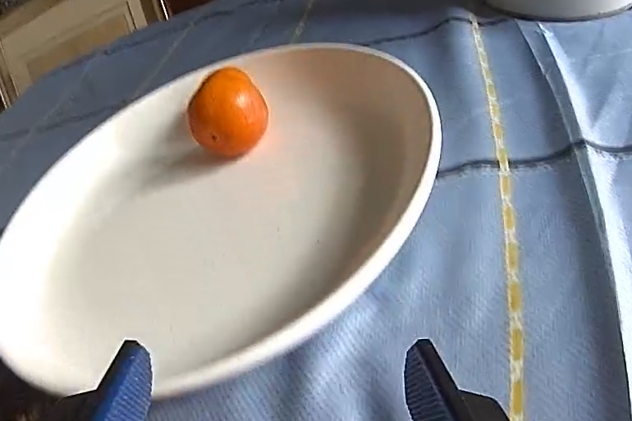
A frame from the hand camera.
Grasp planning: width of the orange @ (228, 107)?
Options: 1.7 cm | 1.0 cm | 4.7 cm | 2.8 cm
4.7 cm
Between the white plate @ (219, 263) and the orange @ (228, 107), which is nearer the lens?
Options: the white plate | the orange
the white plate
